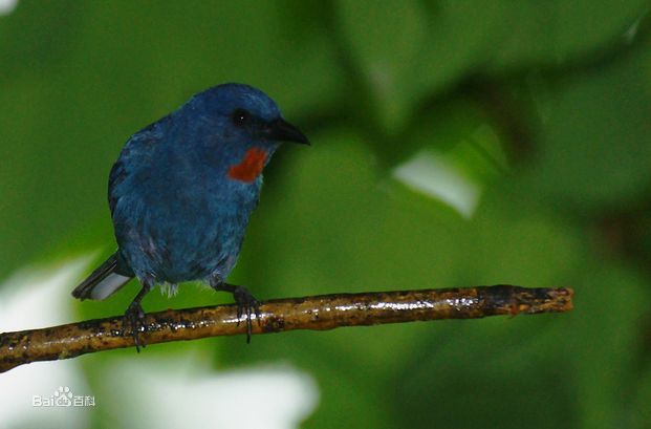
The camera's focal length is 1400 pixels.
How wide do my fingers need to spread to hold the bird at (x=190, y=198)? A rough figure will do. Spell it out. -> four centimetres
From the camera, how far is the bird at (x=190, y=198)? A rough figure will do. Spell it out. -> forty-two centimetres
